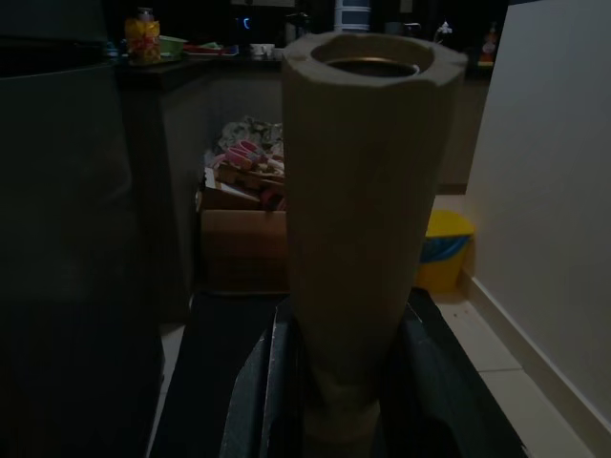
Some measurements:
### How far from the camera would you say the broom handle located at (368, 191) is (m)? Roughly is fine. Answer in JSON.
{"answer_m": 0.06}

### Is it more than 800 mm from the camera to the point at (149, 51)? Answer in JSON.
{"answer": true}

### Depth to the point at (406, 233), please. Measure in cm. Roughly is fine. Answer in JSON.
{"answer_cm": 6}

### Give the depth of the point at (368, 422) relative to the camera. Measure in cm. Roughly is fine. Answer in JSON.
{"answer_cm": 9}

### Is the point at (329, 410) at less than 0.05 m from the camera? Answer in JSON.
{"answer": false}

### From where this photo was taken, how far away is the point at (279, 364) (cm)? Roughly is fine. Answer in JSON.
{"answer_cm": 7}

